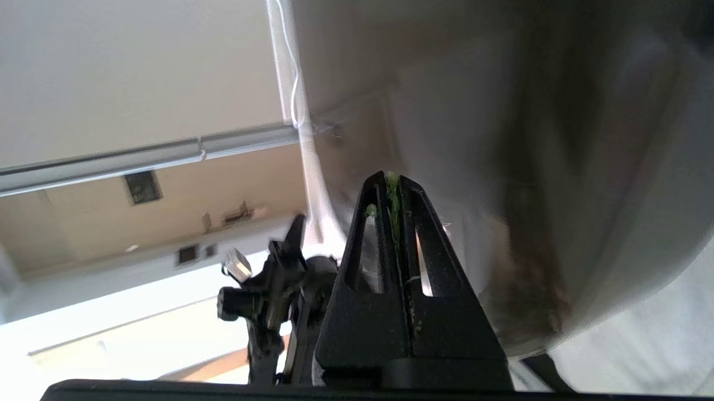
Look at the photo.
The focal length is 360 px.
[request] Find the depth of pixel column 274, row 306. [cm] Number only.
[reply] 62.3
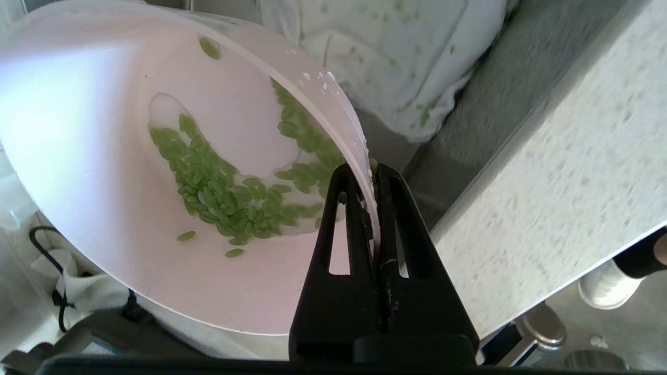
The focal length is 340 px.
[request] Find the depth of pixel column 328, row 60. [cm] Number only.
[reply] 41.5
